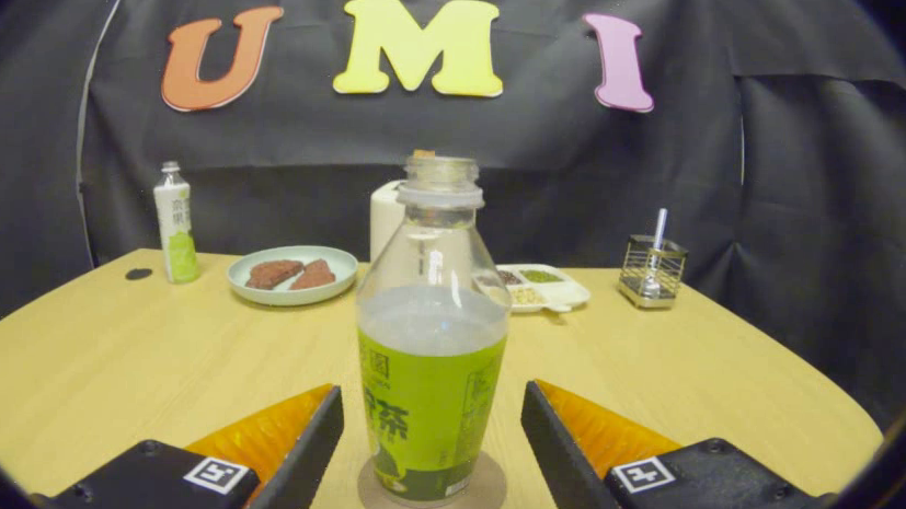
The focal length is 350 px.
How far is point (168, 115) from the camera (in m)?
0.587
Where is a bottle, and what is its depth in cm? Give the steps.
Pixel: (434, 299)
Endpoints: (358, 335), (506, 326)
Size in pixels = sqrt((506 - 358)**2 + (335 - 326)**2) = 148 px
Physical size ~ 5.5 cm
Depth = focal length * physical size / size in pixels = 350 * 5.5 / 148 = 13.0 cm
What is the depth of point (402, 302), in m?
0.123
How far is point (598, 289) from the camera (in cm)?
54.0
